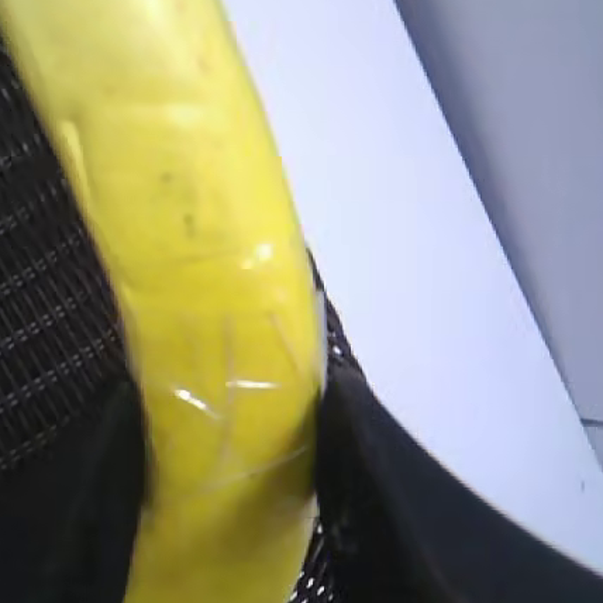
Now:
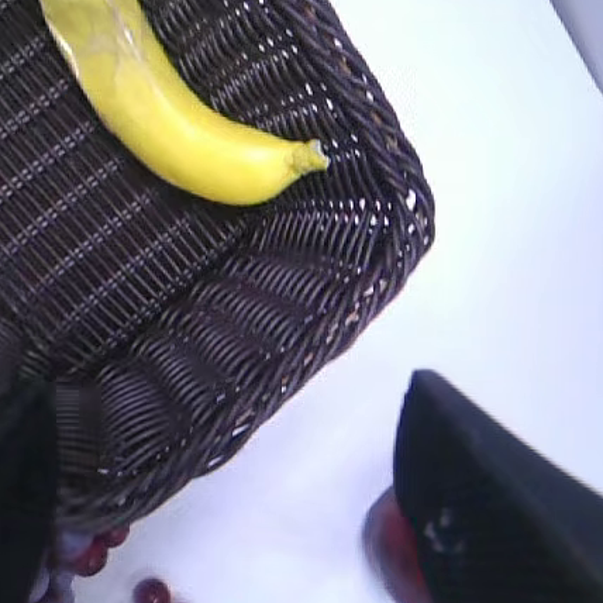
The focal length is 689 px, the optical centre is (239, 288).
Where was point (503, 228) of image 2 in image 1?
hidden
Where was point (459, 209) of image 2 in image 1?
hidden
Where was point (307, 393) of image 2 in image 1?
out of view
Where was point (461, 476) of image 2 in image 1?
on the gripper
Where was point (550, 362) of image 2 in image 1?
out of view
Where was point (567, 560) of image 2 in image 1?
on the gripper
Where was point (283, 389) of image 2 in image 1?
out of view
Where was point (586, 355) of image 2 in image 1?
out of view
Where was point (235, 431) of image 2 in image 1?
out of view
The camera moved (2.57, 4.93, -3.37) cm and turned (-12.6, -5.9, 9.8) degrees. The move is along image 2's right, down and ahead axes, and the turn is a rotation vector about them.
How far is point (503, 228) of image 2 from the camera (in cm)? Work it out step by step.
In image 1: hidden, so can't triangulate
Depth by eye ≈ 35.0 cm
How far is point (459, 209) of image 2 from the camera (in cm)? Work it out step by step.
In image 1: hidden, so can't triangulate
Depth by eye ≈ 34.3 cm
